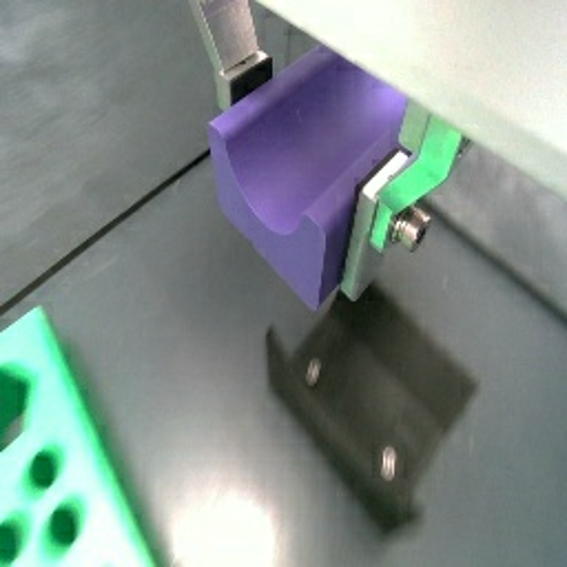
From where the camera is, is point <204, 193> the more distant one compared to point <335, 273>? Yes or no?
yes
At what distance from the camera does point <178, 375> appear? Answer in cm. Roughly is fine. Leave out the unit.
29
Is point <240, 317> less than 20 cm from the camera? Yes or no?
no
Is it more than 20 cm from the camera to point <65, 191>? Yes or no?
yes
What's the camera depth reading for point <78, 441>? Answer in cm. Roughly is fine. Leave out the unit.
22
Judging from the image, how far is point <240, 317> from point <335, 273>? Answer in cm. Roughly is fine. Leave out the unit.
19
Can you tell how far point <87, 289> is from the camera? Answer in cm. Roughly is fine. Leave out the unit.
33
